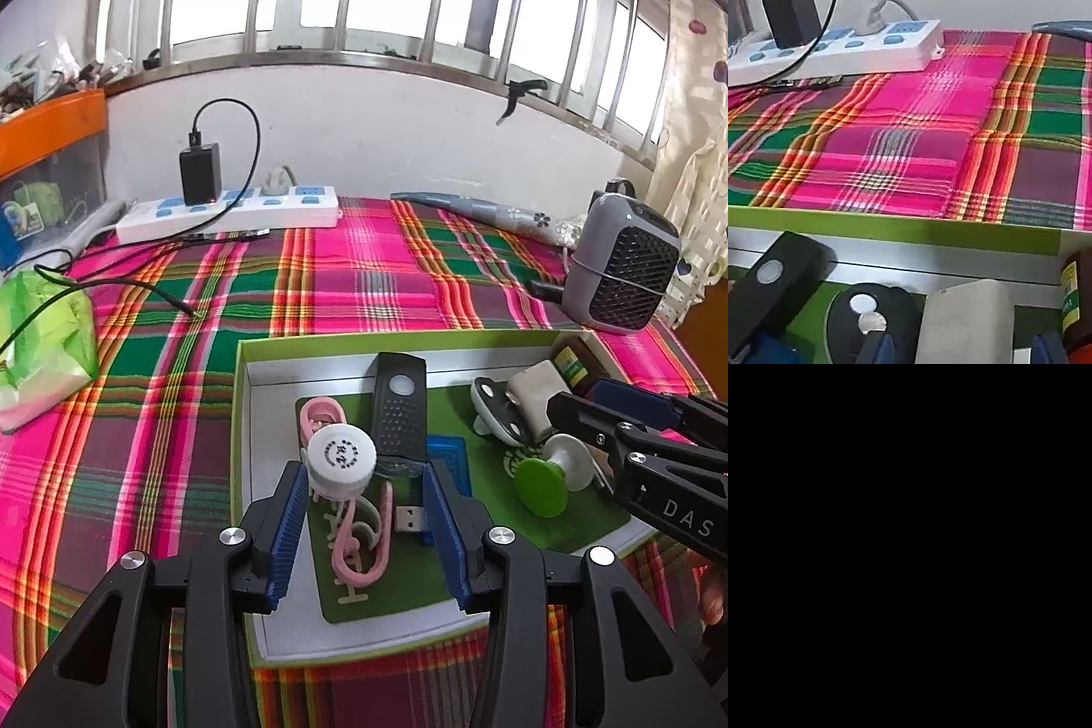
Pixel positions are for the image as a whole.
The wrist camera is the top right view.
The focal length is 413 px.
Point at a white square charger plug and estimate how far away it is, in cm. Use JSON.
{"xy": [964, 339], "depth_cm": 13.5}
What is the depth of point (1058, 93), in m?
0.291
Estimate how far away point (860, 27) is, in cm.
35.5
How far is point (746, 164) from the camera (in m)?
0.267
